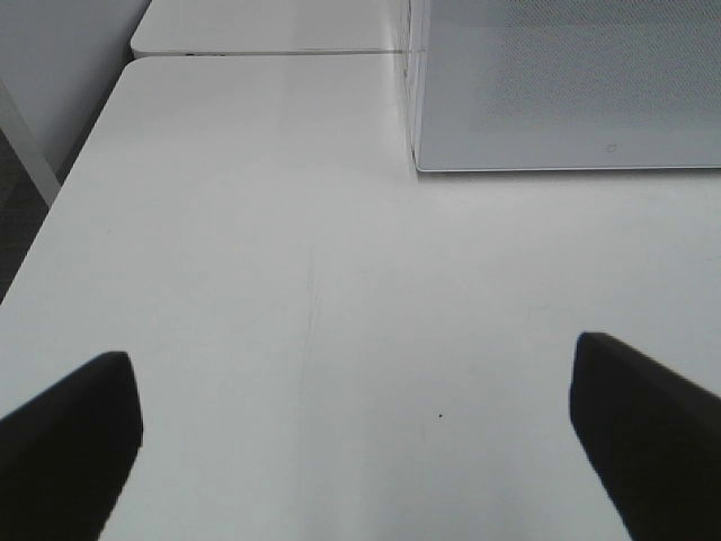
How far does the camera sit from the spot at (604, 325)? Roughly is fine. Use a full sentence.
The distance from the camera to the spot at (604, 325) is 428 millimeters.
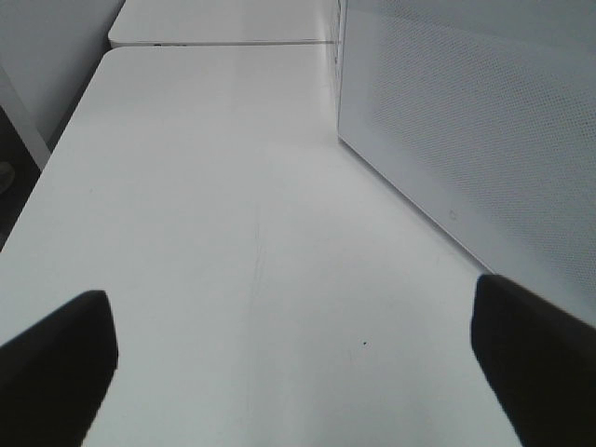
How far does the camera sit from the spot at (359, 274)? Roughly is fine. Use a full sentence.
The distance from the camera to the spot at (359, 274) is 428 millimeters.
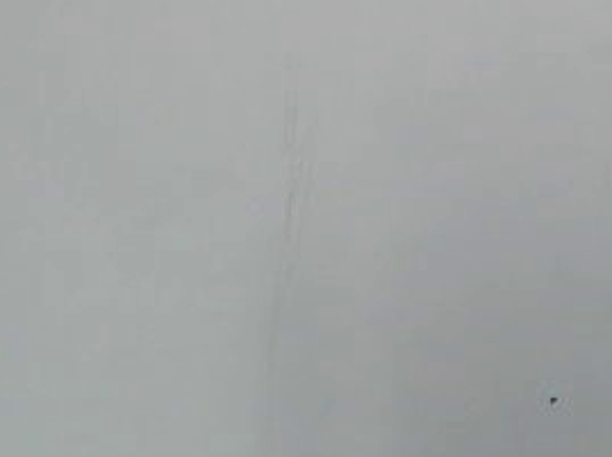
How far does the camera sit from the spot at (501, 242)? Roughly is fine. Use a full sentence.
The distance from the camera to the spot at (501, 242) is 427 millimeters.
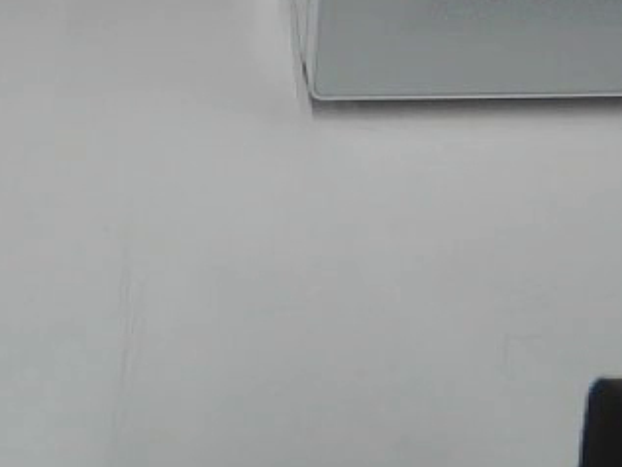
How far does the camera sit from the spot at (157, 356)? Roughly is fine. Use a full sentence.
The distance from the camera to the spot at (157, 356) is 432 millimeters.
